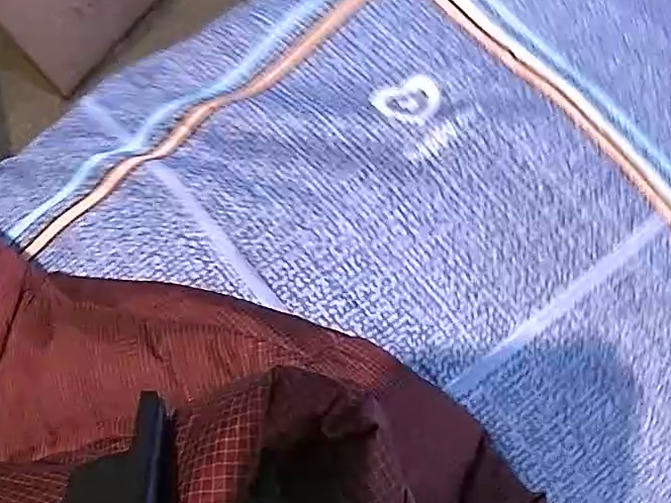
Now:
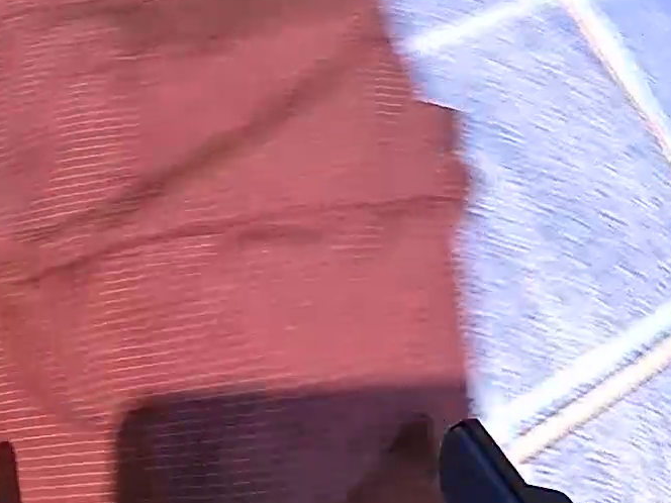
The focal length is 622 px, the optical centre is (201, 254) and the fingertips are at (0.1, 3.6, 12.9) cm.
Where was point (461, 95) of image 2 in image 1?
[561, 412]
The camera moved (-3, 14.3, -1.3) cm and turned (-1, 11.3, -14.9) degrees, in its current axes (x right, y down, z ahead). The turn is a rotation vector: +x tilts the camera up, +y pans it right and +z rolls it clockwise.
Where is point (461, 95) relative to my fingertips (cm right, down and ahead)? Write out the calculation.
Match in image 1: (561, 412)
Lens distortion: too large to triangulate
Estimated depth ≈ 22.3 cm
Right of the camera ≈ 10.2 cm
Down from the camera ≈ -6.3 cm
From the fingertips = (right, down, depth) - fingertips = (10.2, -6.3, 22.3) - (0.1, 3.6, 12.9) = (10.1, -9.9, 9.4) cm
Would closing now pinch that exact spot? no
